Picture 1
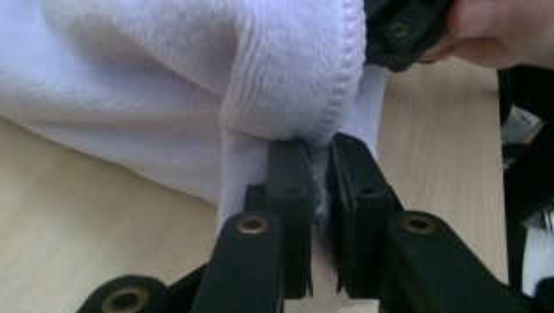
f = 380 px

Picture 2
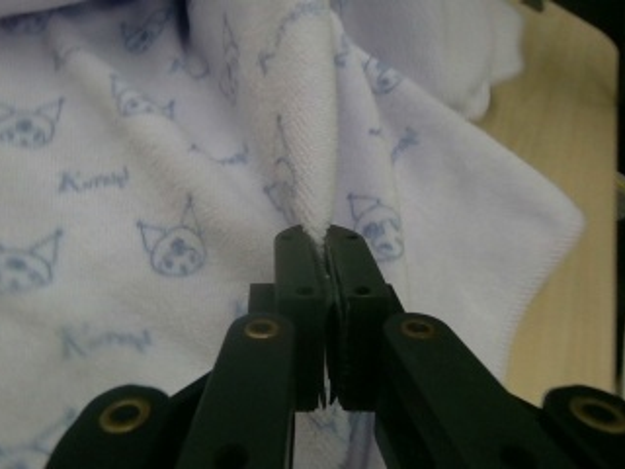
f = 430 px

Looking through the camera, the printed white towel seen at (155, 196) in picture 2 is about 0.149 m away.
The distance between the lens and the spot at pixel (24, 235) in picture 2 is 0.124 m.
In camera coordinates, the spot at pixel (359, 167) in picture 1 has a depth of 0.087 m.
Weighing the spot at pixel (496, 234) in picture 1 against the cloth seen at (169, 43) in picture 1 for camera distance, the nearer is the cloth seen at (169, 43) in picture 1.
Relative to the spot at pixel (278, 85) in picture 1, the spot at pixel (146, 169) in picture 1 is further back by 0.066 m.
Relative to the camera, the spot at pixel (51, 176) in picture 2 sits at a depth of 0.143 m.
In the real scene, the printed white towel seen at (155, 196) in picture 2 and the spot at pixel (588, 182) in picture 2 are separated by 0.253 m, point to point.
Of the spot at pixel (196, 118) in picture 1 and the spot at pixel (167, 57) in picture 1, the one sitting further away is the spot at pixel (196, 118) in picture 1.
